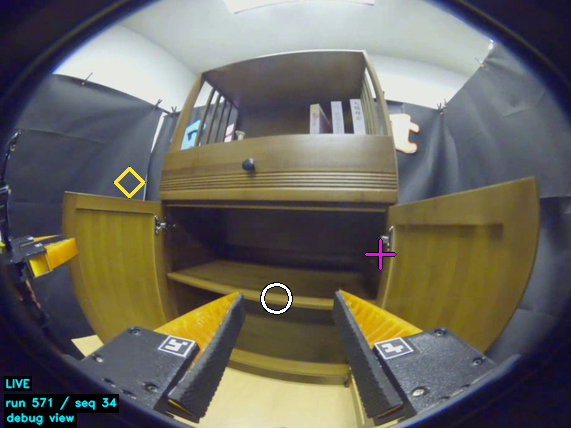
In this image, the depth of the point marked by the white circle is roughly 15.0 inches.
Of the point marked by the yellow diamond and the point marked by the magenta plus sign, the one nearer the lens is the point marked by the magenta plus sign.
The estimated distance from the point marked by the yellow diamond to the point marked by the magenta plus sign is 48.1 inches.
